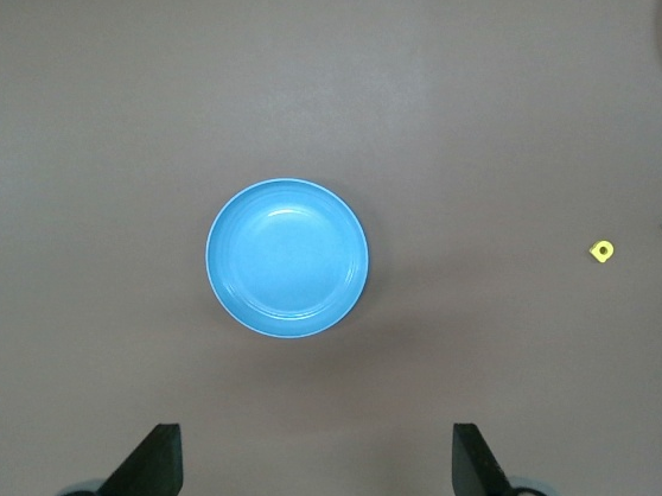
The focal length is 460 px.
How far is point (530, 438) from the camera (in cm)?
63.5
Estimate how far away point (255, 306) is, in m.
0.58
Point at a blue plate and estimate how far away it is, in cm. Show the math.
Location: (287, 247)
Edge pixels: (207, 258), (368, 258)
Apparent size = 368 - 207 = 161 px
Physical size ≈ 19.8 cm
Depth = focal length × physical size / apparent size = 460 × 19.8 / 161 = 56.6 cm
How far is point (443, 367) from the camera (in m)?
0.61
